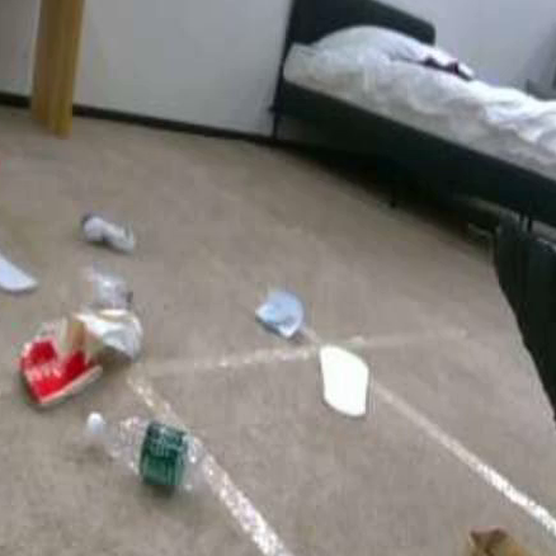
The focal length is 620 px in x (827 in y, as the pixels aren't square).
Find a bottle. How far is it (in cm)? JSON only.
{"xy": [163, 452], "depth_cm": 85.8}
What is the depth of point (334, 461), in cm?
104.7
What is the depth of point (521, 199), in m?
2.717
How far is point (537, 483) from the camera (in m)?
1.163
